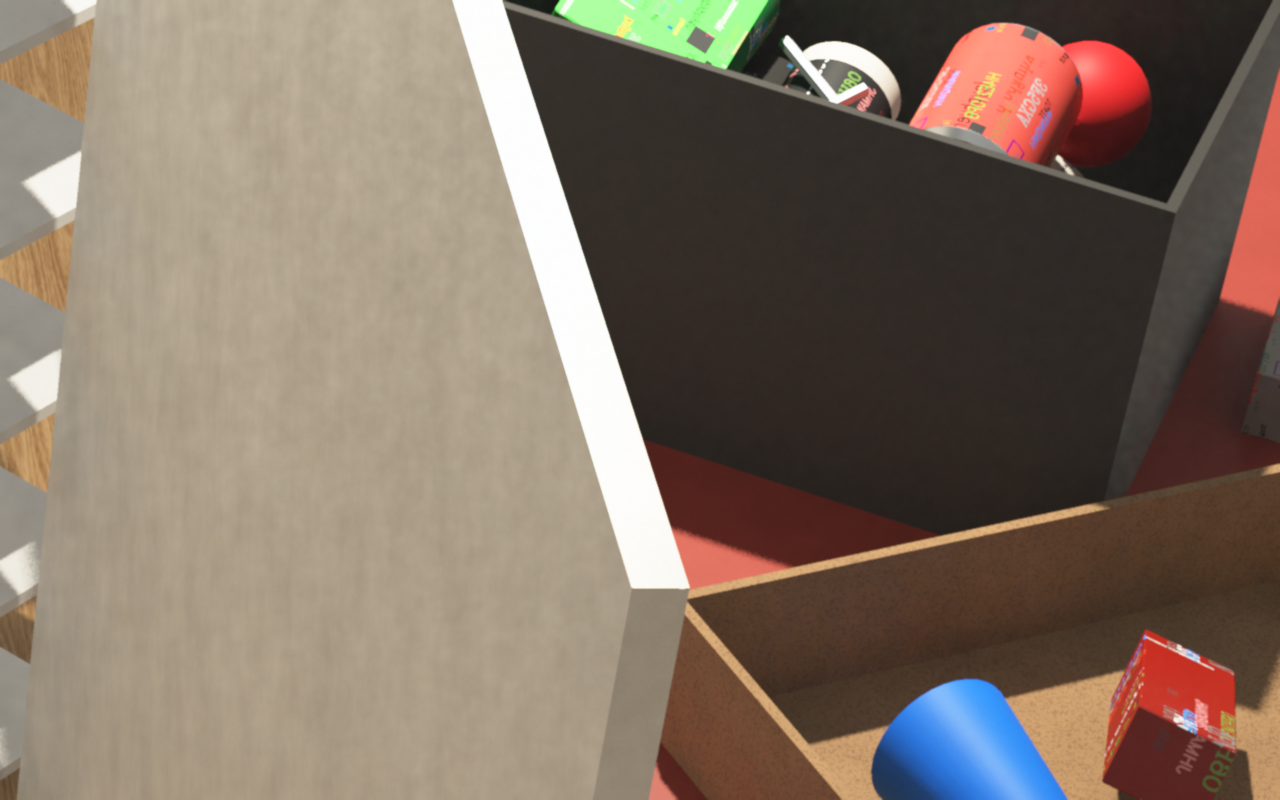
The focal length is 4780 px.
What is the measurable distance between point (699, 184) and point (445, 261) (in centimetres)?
45.3

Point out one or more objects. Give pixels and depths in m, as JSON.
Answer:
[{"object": "ball", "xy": [1106, 105], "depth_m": 2.500}]

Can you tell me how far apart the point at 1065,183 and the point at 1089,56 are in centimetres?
23.1

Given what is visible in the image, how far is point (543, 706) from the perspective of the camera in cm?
173.4

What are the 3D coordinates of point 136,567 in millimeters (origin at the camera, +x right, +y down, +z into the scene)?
(-296, 98, 2805)

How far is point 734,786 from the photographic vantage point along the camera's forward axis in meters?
2.19

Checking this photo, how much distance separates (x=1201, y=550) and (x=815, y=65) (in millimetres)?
346

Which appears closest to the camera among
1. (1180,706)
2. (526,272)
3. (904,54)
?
(526,272)

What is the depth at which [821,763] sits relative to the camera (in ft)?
6.96

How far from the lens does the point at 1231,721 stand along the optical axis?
2.17 metres

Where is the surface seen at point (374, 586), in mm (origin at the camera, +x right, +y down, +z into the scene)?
(-115, 81, 2063)

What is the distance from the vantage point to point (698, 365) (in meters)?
2.42

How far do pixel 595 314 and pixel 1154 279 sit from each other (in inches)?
24.45

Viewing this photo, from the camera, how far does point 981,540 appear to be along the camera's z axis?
2290mm

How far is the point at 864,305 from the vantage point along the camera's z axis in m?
2.37

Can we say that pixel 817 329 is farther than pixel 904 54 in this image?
No

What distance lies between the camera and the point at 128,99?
9.439ft

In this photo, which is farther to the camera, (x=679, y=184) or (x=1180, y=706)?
(x=679, y=184)
